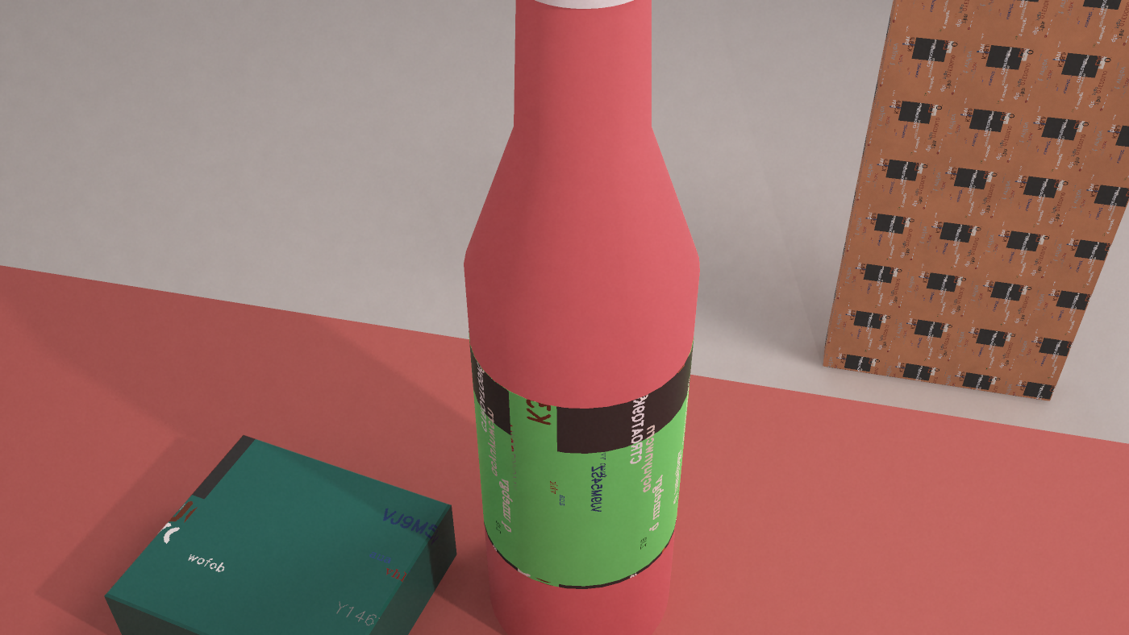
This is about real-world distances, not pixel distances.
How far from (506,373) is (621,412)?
0.100ft

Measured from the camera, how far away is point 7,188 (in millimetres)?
2082

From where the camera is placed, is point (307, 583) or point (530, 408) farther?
point (307, 583)

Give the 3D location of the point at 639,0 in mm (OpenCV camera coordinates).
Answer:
(15, -65, 233)

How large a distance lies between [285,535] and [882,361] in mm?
1431

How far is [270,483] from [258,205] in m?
1.74

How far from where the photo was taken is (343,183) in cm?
208.9

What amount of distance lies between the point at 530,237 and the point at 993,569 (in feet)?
0.73

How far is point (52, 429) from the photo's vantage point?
0.43m

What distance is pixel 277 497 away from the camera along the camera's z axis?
37.2cm

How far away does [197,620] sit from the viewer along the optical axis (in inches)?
13.25

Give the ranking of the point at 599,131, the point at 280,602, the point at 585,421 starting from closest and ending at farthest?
1. the point at 599,131
2. the point at 585,421
3. the point at 280,602

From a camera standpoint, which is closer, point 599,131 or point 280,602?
point 599,131

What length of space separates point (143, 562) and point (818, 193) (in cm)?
183.0

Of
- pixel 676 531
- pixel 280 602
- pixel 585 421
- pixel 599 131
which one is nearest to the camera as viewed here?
pixel 599 131

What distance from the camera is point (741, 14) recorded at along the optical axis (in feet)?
8.53

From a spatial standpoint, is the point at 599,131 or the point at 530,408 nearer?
the point at 599,131

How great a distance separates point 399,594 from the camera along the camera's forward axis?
0.35 metres

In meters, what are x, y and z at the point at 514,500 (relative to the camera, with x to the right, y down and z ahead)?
(-0.014, 0.051, 0.313)

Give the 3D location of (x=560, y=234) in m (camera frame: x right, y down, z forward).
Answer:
(-0.001, -0.019, 0.257)

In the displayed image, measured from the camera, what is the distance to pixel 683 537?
394 millimetres

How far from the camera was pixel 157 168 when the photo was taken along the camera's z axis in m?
2.13

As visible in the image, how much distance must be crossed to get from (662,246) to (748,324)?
5.073ft
